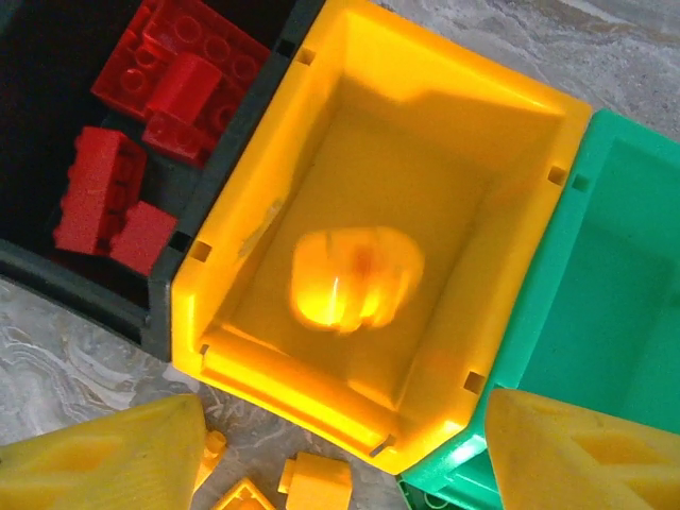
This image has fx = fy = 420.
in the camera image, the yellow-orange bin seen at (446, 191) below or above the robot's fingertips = Above.
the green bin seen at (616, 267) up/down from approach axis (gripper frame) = Down by 3.5 centimetres.
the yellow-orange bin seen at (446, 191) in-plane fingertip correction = Right by 5.9 centimetres, up by 0.4 centimetres.
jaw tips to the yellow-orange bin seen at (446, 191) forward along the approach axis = 15.9 centimetres.
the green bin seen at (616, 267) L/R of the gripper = Right.
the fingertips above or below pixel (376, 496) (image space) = Above.
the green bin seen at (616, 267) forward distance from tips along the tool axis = 14.0 centimetres.
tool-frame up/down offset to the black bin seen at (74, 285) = Down by 2.2 centimetres.
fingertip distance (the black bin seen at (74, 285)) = 16.0 centimetres.
